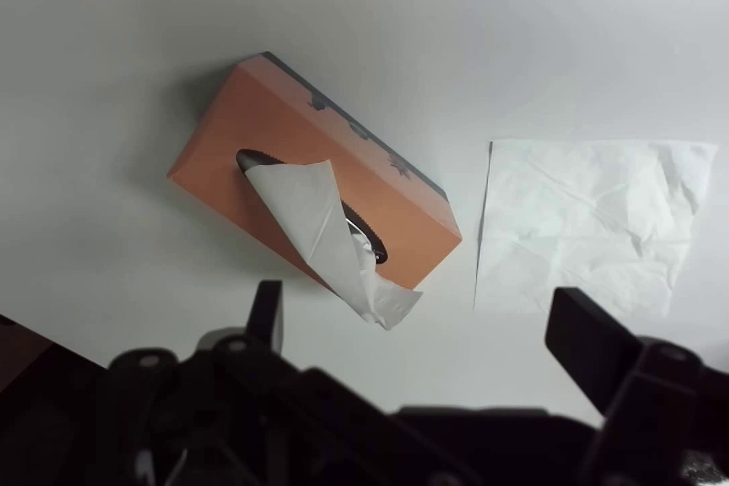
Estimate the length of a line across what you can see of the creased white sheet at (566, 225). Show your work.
Physical span ≈ 21.6 cm
Endpoints: (483, 222), (691, 230)
Span in pixels = √((691 − 483)² + (230 − 222)²) = 208 px
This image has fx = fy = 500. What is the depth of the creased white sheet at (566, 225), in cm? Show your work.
Depth = focal length × physical span ÷ span in pixels = 500 × 21.6 ÷ 208 = 51.9 cm
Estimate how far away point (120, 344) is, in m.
0.672
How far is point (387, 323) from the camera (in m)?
0.367
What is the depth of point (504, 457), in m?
0.085
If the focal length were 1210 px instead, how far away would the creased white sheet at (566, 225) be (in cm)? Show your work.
Depth = focal length × physical span ÷ span in pixels = 1210 × 21.6 ÷ 208 = 125.7 cm
